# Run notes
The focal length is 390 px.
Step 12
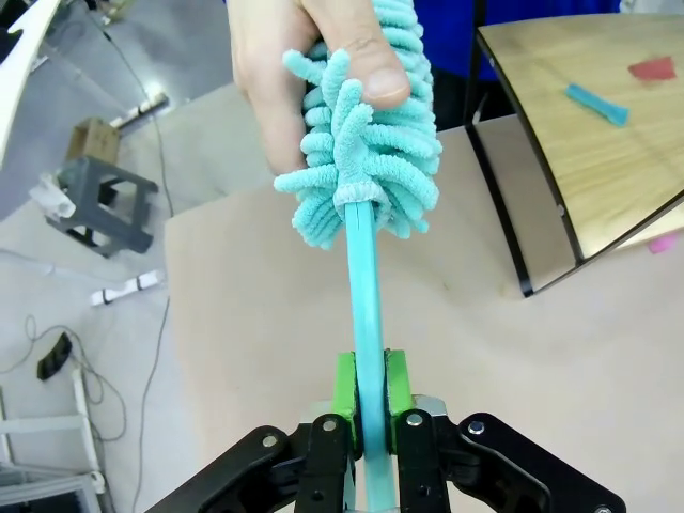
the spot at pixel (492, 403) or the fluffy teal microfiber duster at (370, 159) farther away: the spot at pixel (492, 403)
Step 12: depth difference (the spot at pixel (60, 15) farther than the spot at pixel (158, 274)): 1003mm
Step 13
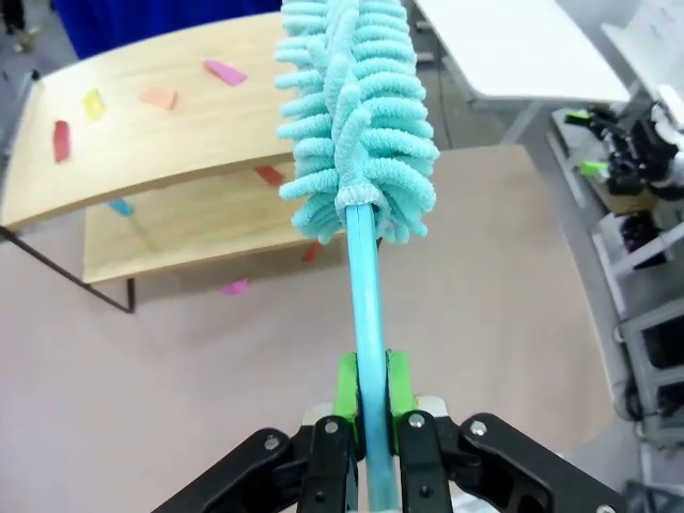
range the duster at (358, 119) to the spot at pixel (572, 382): 671mm
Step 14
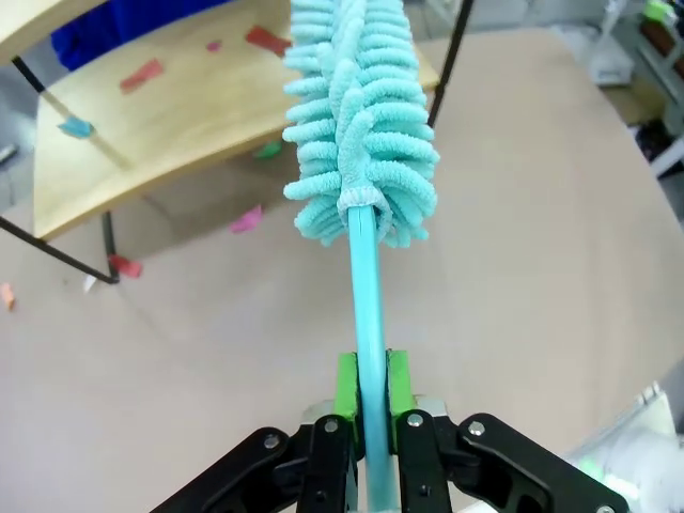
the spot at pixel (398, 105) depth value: 132mm
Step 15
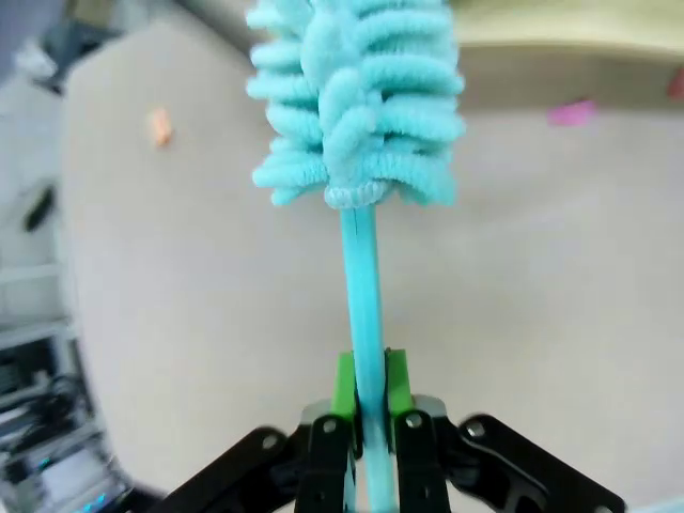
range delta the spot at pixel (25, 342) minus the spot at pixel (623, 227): 1059mm
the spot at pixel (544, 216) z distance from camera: 287mm
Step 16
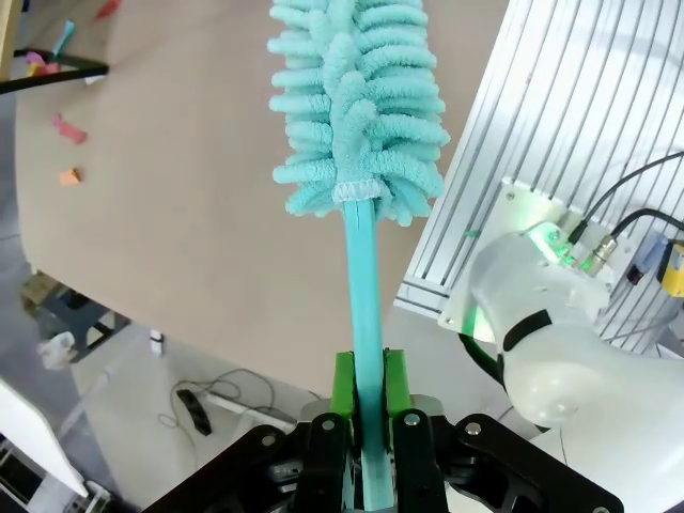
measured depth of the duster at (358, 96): 111mm
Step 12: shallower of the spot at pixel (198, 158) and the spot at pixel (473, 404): the spot at pixel (473, 404)
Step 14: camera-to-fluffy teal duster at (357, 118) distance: 126mm
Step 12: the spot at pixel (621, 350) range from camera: 324mm
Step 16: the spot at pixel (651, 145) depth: 403mm
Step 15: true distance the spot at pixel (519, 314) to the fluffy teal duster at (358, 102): 251mm
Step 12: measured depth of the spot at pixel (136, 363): 1449mm
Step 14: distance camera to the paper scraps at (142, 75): 318mm
